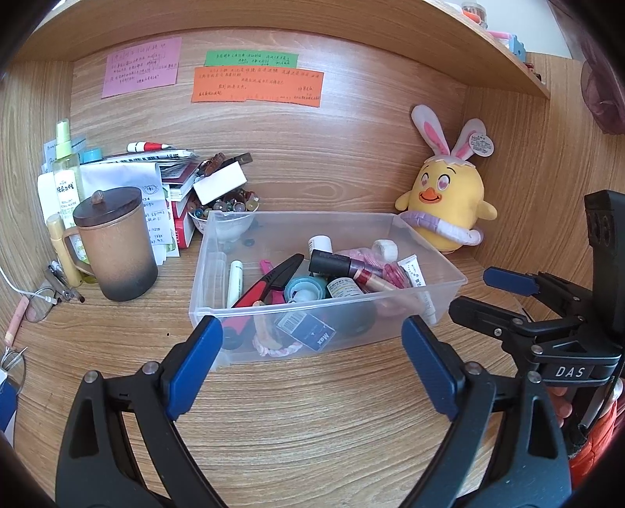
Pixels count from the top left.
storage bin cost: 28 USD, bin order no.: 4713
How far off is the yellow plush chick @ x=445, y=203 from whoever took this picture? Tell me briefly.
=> 342 mm.
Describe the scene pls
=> A wooden desk nook with a clear bin of cosmetics and small items in the middle, a lidded mug and books on the left, a yellow plush in bunny ears on the right, paper notes on the back wall, and black gripper jaws with blue pads in front.
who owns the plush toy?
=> Can't tell from the photo.
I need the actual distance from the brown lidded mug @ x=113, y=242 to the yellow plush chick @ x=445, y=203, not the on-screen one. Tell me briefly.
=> I get 454 mm.
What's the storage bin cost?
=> 28 USD
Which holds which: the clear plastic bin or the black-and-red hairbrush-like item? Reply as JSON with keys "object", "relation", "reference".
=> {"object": "black-and-red hairbrush-like item", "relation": "in", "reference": "clear plastic bin"}
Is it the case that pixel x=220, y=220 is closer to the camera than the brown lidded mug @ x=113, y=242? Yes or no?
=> no
